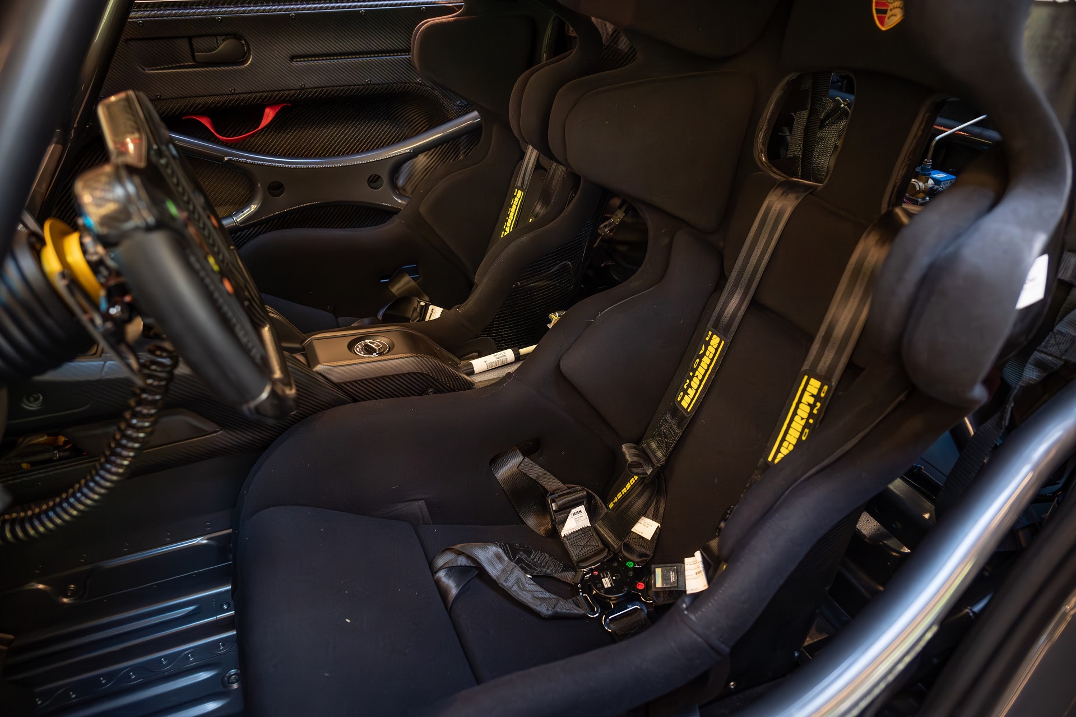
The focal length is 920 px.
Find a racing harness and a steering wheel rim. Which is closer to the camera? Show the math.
Racing harness: at (640, 479), depth ≈ 108.5 cm
Steering wheel rim: at (181, 258), depth ≈ 63.0 cm
Comparison: 63.0 < 108.5
Closer: steering wheel rim
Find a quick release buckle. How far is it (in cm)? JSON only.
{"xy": [617, 593], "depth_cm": 103.0}
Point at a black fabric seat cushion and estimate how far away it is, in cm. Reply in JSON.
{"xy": [379, 616], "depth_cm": 92.9}
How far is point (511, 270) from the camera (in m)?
1.46
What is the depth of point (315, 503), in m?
1.04
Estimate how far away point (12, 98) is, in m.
0.61
